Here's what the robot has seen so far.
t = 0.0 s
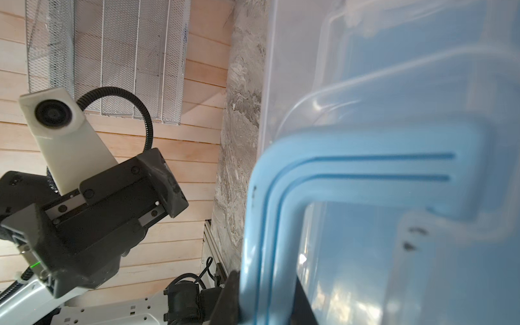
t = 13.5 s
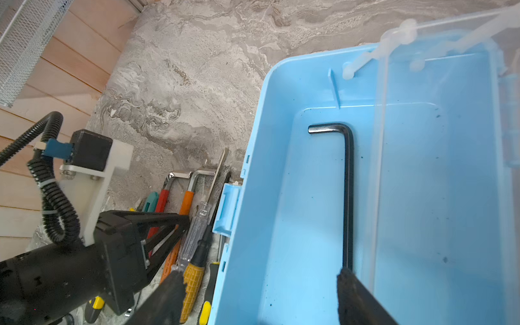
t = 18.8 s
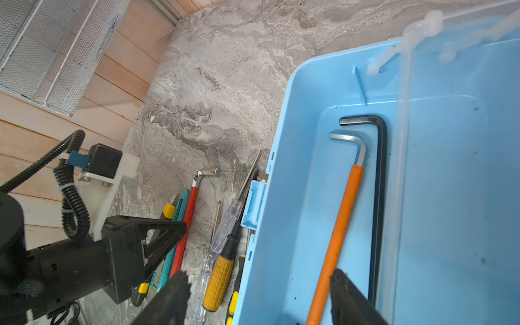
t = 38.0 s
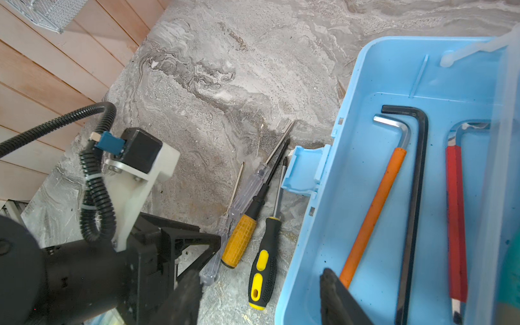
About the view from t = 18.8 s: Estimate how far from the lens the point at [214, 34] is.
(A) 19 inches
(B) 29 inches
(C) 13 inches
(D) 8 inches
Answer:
A
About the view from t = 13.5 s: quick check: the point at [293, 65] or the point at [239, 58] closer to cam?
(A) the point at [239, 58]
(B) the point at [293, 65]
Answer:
B
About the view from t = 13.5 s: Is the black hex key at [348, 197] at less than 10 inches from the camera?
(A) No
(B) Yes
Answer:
B
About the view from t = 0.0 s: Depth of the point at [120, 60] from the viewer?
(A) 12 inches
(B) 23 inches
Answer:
B
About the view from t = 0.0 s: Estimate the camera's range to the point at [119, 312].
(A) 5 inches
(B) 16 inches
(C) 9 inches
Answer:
B
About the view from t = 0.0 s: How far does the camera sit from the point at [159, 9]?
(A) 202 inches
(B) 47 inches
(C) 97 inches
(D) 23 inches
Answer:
D
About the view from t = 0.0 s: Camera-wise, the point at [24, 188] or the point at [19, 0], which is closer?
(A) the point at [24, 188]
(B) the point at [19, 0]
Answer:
A
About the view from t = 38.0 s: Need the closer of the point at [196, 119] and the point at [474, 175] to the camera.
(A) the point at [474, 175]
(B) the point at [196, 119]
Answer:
A
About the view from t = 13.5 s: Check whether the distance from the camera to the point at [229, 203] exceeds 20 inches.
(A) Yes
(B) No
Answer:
B
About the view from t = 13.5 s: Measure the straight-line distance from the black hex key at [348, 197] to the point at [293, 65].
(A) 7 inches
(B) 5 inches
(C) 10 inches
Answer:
B
